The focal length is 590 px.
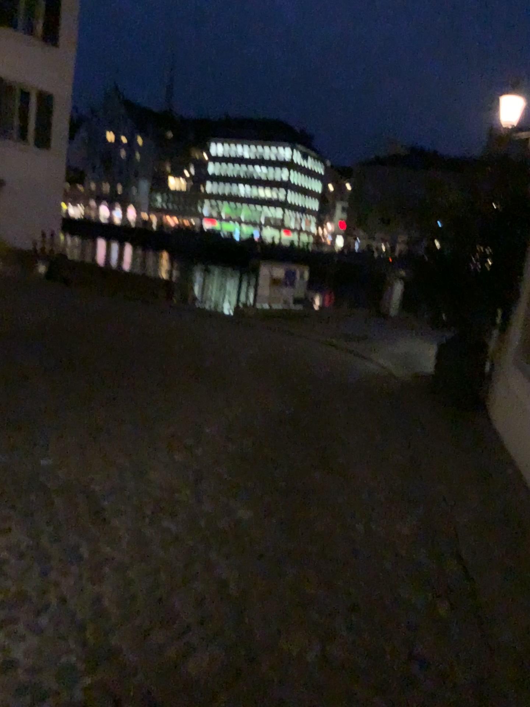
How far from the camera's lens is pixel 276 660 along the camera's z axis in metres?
1.99

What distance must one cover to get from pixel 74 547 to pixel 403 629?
138 centimetres

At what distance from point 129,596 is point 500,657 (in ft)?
4.63

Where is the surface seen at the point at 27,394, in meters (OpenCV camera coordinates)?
(-1.83, 0.38, 4.58)

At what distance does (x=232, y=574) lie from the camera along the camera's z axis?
2.48 metres

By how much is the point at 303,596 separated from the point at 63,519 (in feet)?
3.80

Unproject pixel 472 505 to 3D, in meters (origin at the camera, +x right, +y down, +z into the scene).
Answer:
(1.31, 1.01, 3.73)

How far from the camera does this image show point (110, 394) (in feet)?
16.4

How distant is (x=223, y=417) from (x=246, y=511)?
5.92 ft

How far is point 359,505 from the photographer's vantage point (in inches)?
136

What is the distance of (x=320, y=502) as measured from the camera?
3412 millimetres

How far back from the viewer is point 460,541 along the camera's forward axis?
3.18 meters

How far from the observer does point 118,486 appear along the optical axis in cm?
319

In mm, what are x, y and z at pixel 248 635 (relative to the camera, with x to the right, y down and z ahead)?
(-55, 1028, 2098)

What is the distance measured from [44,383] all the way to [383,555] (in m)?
3.29

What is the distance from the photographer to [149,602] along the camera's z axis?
220 centimetres

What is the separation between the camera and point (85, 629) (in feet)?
6.55
